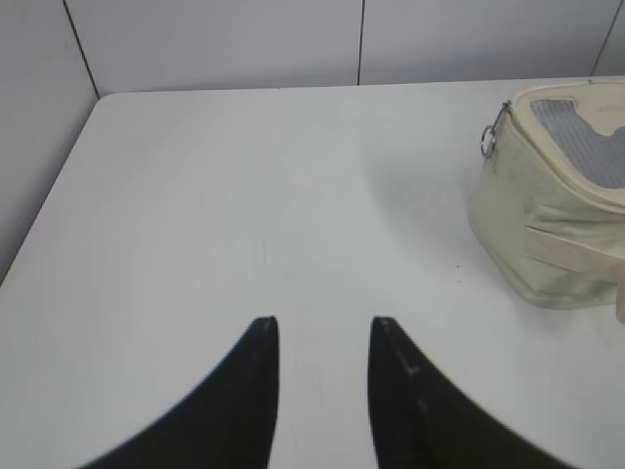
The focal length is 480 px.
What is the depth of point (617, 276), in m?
0.393
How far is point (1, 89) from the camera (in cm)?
51.2
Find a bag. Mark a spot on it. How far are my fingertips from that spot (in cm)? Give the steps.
Where the fingertips would meet: pixel (323, 360), depth ≈ 12.0 cm
Bag: pixel (547, 216), depth ≈ 38.6 cm
Forward = object depth − fingertip depth = 38.6 − 12.0 = 26.6 cm
Right of the fingertips ≈ 18.5 cm
Down from the fingertips ≈ -3.7 cm
Total distance = √(forward² + right² + down²) = √(26.6² + 18.5² + (-3.7)²) = 32.6 cm
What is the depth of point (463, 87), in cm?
70.0
